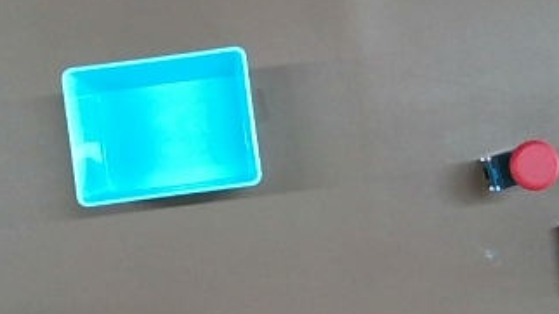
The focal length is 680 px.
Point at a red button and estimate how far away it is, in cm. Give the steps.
Pixel: (533, 163)
Endpoints: (534, 141), (534, 189)
Size in the image = 189 - 141 = 48 px
Physical size: about 3.8 cm
Distance from the camera = focal length * physical size / size in the image = 680 * 3.8 / 48 = 53.8 cm
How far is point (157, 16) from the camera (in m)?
0.589
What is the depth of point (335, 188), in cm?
59.1
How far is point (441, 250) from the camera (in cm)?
59.1
